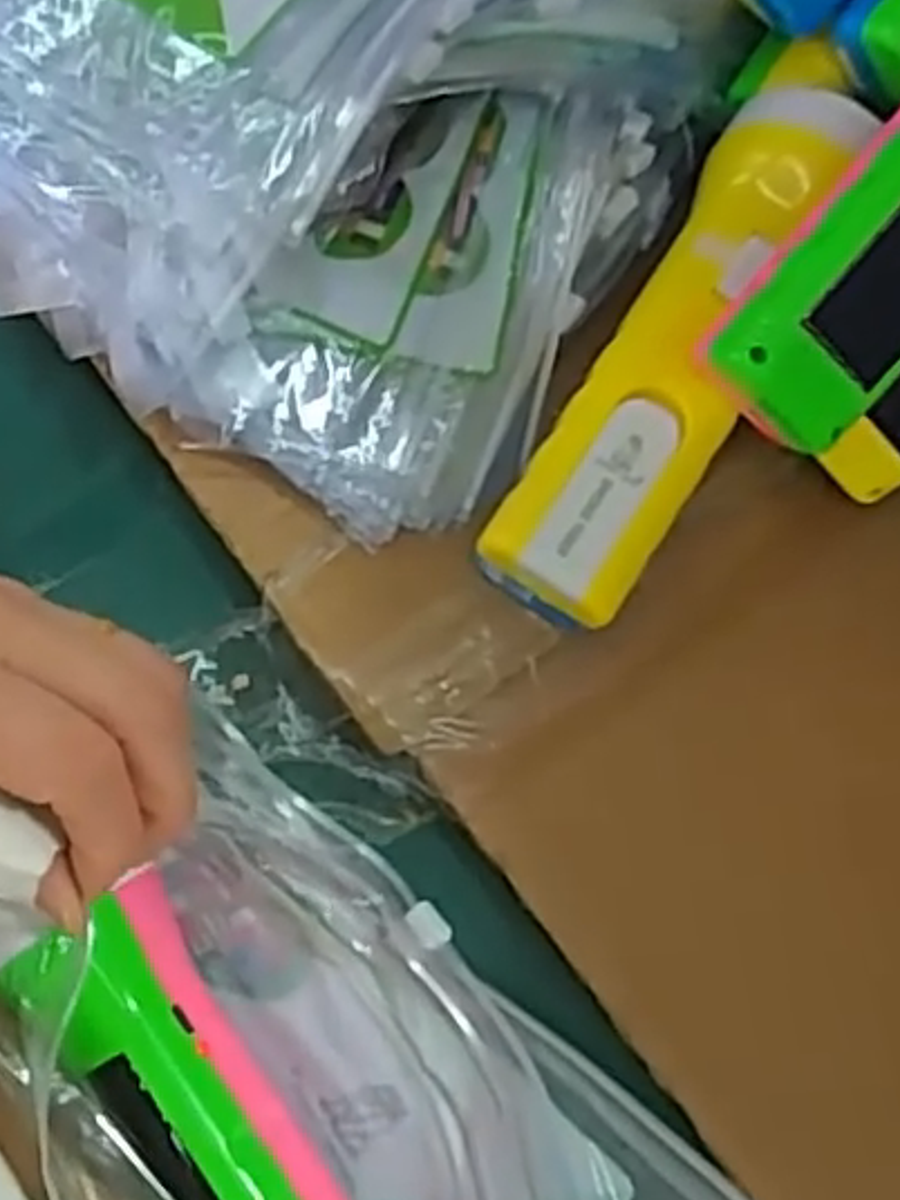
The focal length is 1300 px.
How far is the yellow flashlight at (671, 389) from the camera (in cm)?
37.2
